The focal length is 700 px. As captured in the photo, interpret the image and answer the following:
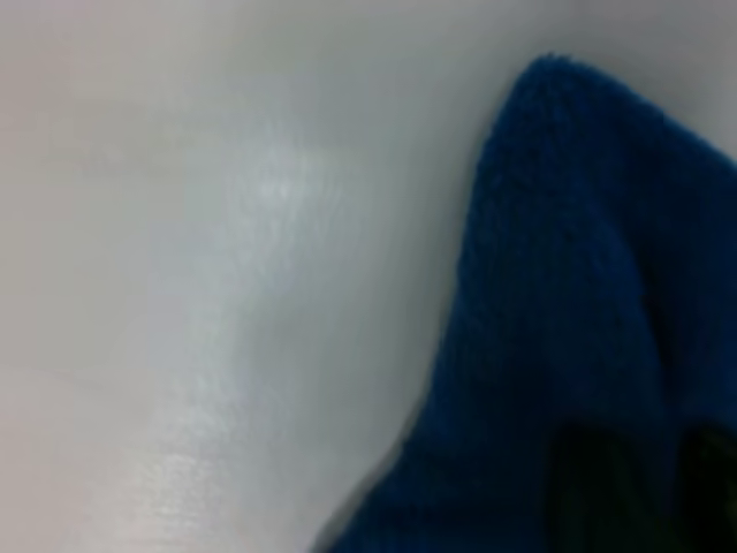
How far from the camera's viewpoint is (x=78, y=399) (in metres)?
0.148

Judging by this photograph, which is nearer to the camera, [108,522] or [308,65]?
[308,65]

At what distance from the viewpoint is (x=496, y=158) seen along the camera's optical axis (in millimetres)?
141

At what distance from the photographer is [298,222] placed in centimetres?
14.2

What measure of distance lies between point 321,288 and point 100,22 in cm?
6.4

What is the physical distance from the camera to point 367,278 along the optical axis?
147mm

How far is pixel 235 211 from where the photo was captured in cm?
14.0

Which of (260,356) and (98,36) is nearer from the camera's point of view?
(98,36)

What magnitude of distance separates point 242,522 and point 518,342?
2.92 inches

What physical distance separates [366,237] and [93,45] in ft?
0.203

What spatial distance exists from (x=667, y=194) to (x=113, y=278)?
11.3 centimetres

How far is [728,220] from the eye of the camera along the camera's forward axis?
0.140 metres

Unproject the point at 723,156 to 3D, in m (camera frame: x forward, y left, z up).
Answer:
(0.141, -0.072, 0.025)

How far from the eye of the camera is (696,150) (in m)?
0.140

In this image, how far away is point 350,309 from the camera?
0.148 metres

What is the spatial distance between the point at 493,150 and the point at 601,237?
0.028 meters

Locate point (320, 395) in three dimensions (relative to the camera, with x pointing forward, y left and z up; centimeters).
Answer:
(15.3, 0.9, -2.5)

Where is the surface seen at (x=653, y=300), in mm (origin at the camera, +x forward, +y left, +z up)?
(144, -60, -4)

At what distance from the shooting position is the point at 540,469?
14.6 cm

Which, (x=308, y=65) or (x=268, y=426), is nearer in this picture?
(x=308, y=65)

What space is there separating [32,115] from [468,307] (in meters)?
0.091
